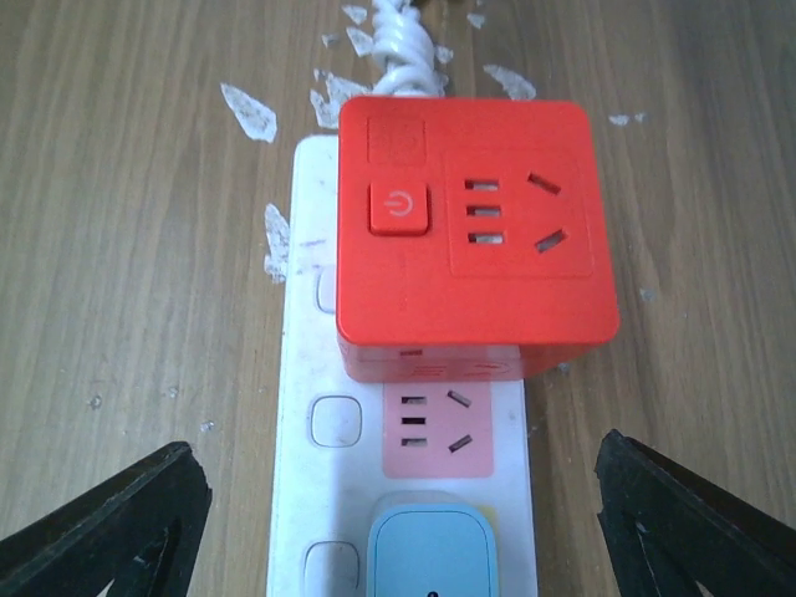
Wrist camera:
If you crop this photo a little at a time from the bottom edge, which of the red adapter or the light blue plug gets cut off first?
(A) the red adapter
(B) the light blue plug
B
Were the photo printed and hung upside down on a wall, which of the light blue plug or the red adapter would be seen nearer the ceiling?
(A) the light blue plug
(B) the red adapter
A
